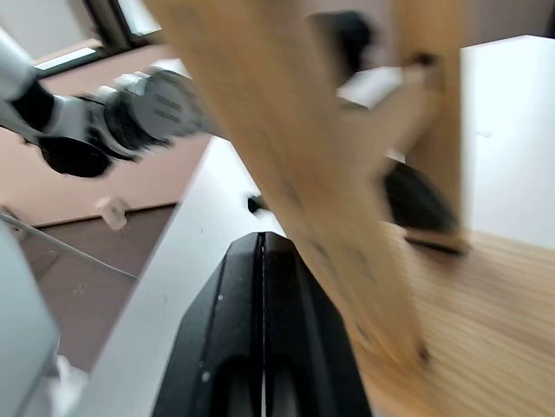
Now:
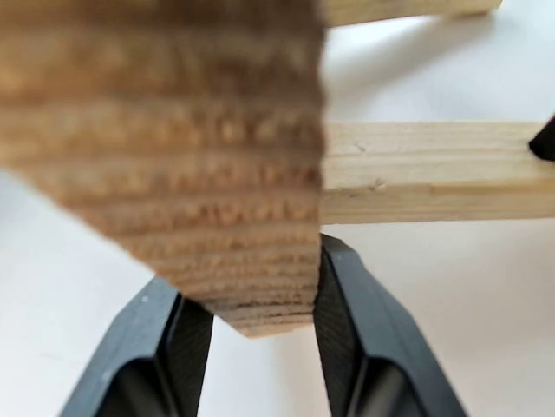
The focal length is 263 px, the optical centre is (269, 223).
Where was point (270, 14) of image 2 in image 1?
moved
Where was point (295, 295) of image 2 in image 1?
moved
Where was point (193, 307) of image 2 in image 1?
on the gripper
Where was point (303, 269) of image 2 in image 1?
moved
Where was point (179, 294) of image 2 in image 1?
moved
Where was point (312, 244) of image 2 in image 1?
moved
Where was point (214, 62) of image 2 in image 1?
moved
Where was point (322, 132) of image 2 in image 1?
moved
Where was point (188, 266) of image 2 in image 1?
moved
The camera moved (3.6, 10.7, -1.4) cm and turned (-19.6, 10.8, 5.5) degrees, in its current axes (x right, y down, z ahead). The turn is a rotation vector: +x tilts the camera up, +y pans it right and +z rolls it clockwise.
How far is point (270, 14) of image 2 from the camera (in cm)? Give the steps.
In image 1: it moved, so can't triangulate
Depth ≈ 3.6 cm
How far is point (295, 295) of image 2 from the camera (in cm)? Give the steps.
In image 1: it moved, so can't triangulate
Depth ≈ 7.3 cm
